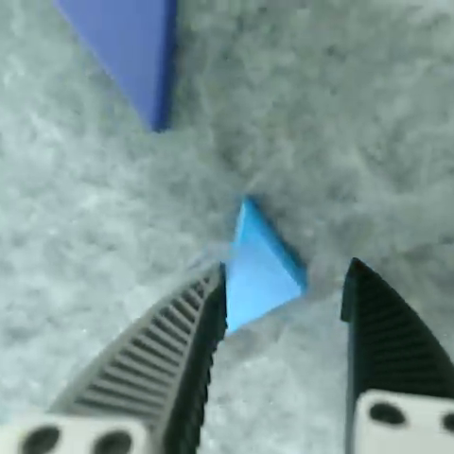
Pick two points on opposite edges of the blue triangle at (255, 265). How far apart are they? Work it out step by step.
True span ≈ 2.2 cm
Endpoints: (227, 265), (300, 265)
Span in pixels = 300 − 227 = 73 px
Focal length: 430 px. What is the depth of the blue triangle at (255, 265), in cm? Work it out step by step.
Distance = focal length × true span / span in pixels = 430 × 2.2 / 73 = 13.0 cm
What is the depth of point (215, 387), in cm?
15.0
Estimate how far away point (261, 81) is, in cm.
11.3
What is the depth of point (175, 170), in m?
0.12
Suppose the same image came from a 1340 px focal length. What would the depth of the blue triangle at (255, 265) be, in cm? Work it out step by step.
Distance = focal length × true span / span in pixels = 1340 × 2.2 / 73 = 40.4 cm
